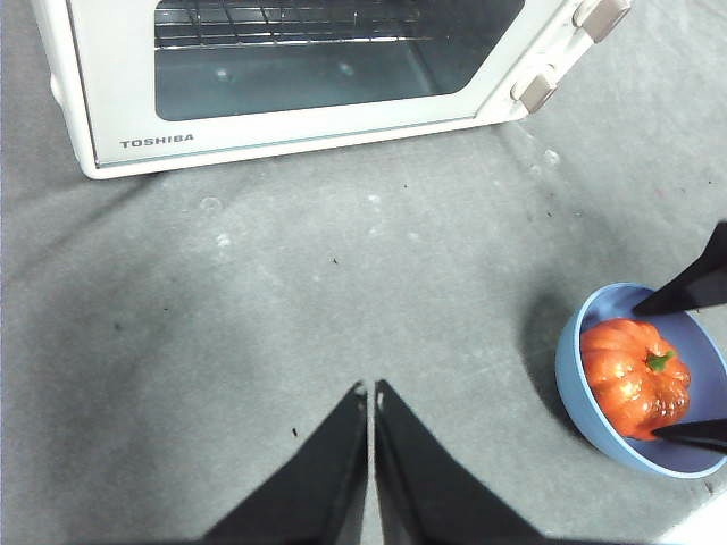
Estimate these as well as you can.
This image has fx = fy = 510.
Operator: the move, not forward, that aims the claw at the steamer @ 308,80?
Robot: 53mm to the left; 71mm up.
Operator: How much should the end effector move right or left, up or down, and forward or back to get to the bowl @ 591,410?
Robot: 139mm to the right; 127mm down; 175mm forward.
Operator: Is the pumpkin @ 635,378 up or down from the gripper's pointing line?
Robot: Down.
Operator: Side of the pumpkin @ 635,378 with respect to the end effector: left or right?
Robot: Right.
